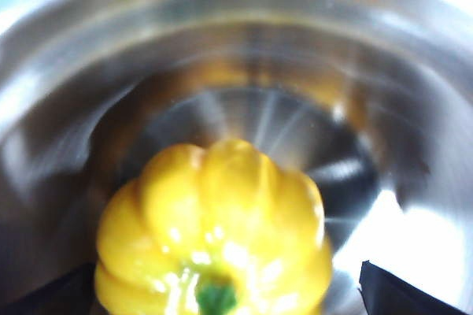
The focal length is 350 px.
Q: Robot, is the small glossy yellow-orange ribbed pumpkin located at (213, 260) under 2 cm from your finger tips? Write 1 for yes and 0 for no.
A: 0
